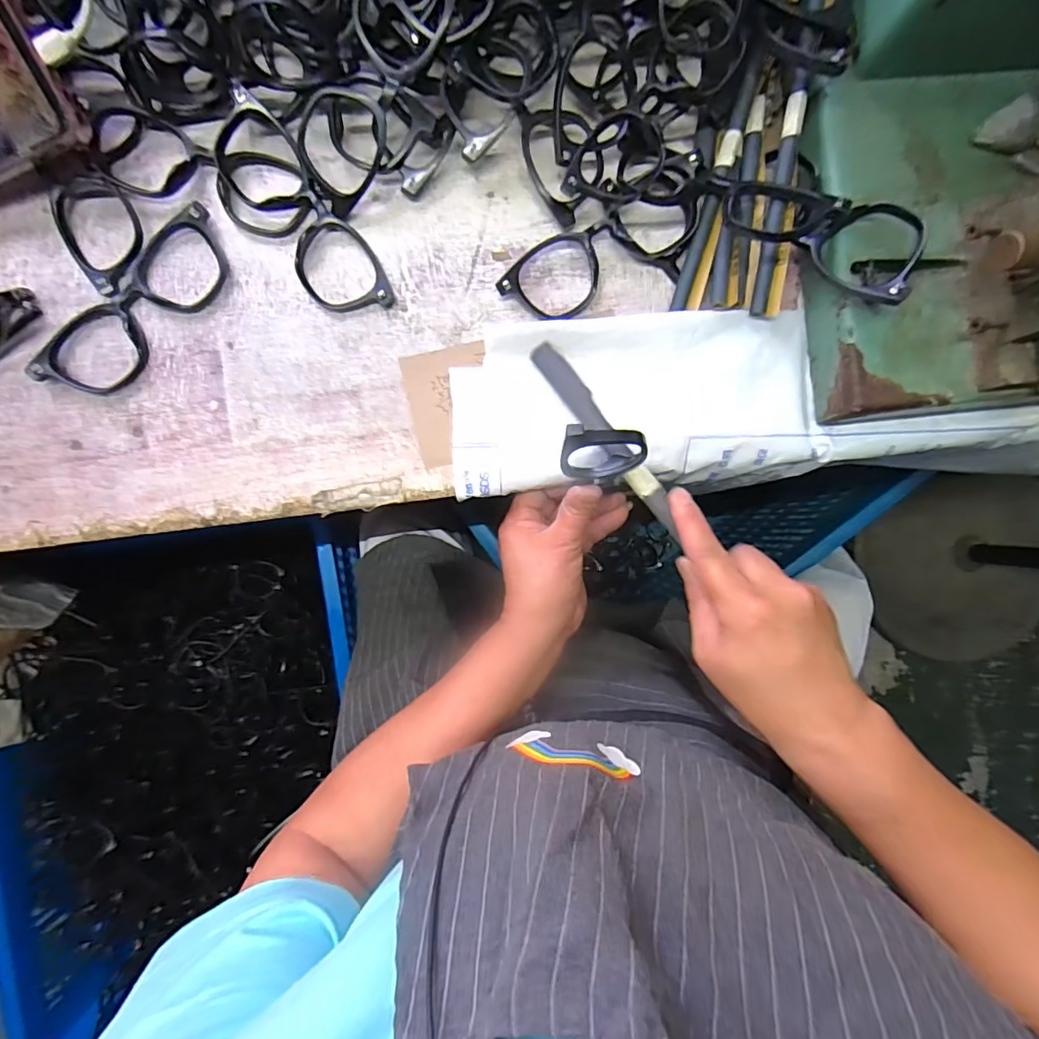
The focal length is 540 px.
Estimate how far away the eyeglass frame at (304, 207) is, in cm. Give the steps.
Edge pixels: (338, 90), (338, 313)
Actual size ≈ 13.5 cm
Size in the image = 313 - 90 = 223 px
Distance from the camera = focal length * actual size / size in the image = 540 * 13.5 / 223 = 32.7 cm
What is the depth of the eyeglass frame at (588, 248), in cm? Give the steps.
Edge pixels: (516, 300), (697, 204)
Actual size ≈ 12.9 cm
Size in the image = sqrt((697 - 516)^2 + (300 - 204)^2) = 205 px
Distance from the camera = focal length * actual size / size in the image = 540 * 12.9 / 205 = 34.0 cm
